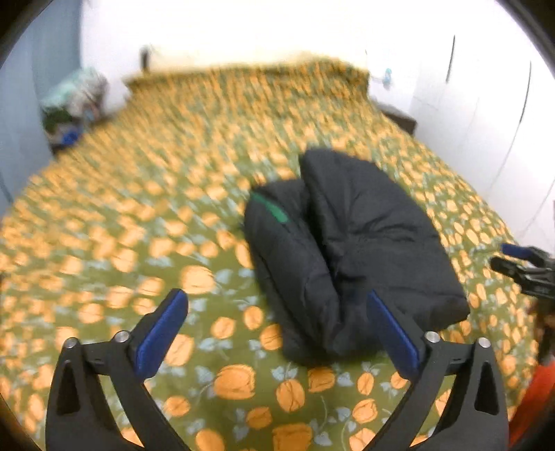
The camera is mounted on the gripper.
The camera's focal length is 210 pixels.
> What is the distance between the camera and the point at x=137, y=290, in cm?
28.8
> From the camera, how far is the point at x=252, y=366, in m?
0.238
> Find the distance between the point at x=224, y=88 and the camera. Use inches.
44.1
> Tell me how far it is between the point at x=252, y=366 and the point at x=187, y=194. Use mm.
390
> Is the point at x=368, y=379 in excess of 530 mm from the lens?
No
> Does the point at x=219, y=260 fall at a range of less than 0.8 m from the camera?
Yes
